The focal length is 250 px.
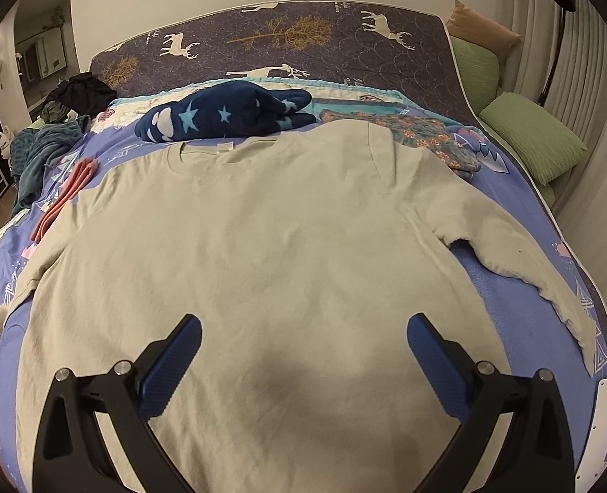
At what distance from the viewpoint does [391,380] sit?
5.23 inches

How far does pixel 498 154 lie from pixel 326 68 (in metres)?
0.71

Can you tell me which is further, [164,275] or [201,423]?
[164,275]

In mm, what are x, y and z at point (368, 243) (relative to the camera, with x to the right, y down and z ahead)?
(54, -2, 203)

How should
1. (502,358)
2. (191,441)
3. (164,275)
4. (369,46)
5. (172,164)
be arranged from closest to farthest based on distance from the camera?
(191,441), (502,358), (164,275), (172,164), (369,46)

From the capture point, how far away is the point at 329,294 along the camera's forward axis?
175 millimetres

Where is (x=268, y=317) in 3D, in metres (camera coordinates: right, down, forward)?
(-0.023, 0.048, 0.164)

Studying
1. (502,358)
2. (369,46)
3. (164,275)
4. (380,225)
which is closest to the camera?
(502,358)

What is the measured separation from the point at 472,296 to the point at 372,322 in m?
0.09

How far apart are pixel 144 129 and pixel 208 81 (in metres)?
0.44

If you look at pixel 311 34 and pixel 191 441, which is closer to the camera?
pixel 191 441

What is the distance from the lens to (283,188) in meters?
0.25

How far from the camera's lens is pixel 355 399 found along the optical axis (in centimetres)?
12.7

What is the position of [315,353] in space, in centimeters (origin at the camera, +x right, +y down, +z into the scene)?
(0.8, 6.7, 14.8)

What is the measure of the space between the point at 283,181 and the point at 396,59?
0.97m

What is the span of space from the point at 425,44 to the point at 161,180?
120.6cm

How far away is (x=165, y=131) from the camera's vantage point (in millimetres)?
400

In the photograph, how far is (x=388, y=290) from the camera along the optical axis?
6.90 inches

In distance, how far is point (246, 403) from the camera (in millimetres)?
125

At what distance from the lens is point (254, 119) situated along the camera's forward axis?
12.94 inches

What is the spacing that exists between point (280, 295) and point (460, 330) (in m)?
0.14

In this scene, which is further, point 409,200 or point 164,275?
point 409,200

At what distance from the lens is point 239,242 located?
206mm
